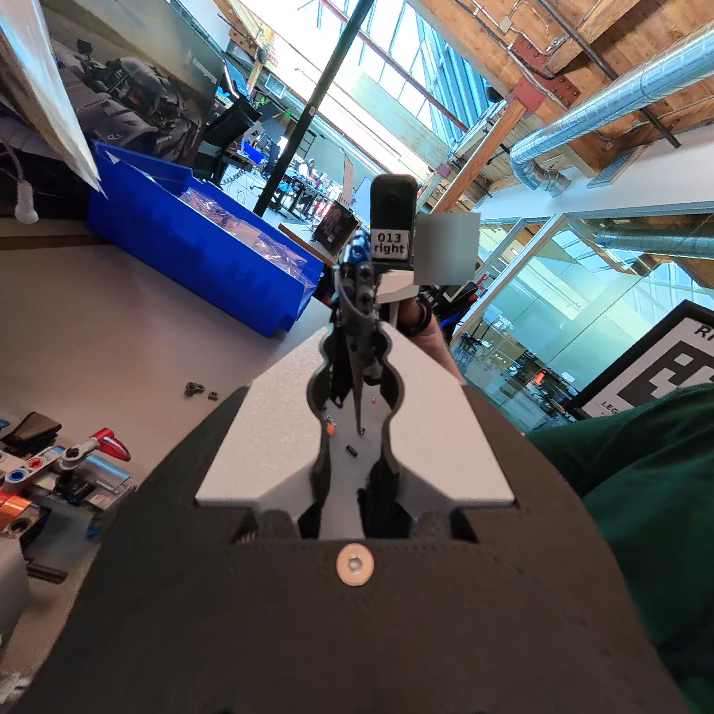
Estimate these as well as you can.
### How far off is the spot at (570, 245) from whoever took this picture? Use inches.
154.4 inches

### Which of the spot at (536, 623) and the spot at (398, 252) is the camera farther from?
The spot at (398, 252)

### How far off is the spot at (695, 354) from whoever took this picture? Use inches.
22.8 inches

